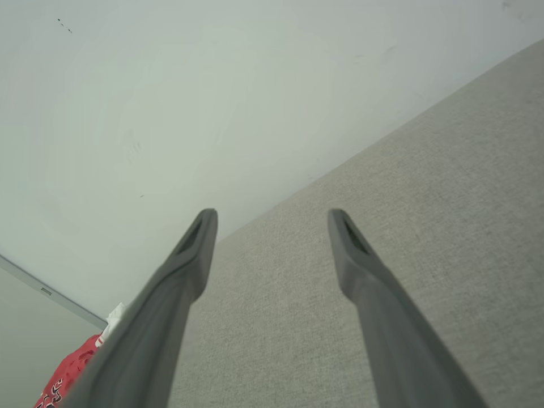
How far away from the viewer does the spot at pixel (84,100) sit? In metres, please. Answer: 0.608 metres.
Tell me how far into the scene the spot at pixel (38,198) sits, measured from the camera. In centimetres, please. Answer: That's 77.0 centimetres.
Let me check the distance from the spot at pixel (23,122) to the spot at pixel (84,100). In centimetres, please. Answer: Estimated: 19.2 centimetres.
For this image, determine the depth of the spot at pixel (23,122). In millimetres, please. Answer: 649 millimetres, roughly.
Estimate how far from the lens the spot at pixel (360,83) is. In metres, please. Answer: Roughly 0.543 metres from the viewpoint.
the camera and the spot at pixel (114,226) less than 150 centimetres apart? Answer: yep
